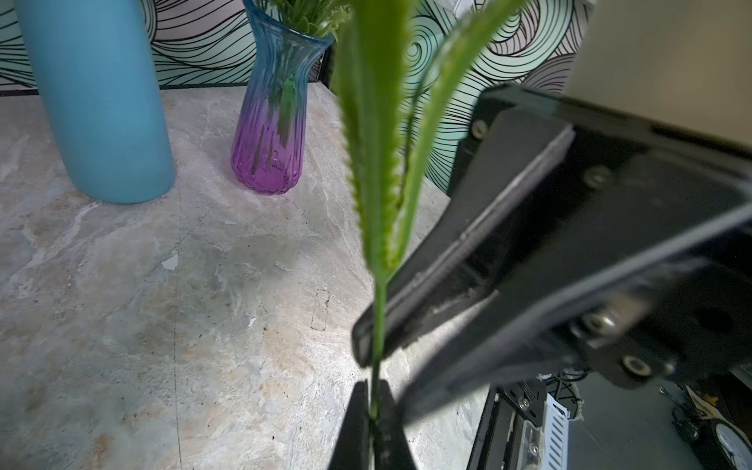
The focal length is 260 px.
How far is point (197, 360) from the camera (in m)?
0.26
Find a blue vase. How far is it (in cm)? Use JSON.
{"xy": [84, 38], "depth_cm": 20.8}
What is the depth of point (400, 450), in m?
0.06
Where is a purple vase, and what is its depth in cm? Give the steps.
Pixel: (270, 132)
Edges: (275, 193), (287, 27)
Span in pixels = sqrt((287 - 275)^2 + (193 - 27)^2) = 166 px
True span: about 21.2 cm
Distance = focal length * true span / span in pixels = 260 * 21.2 / 166 = 33.2 cm
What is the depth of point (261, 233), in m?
0.38
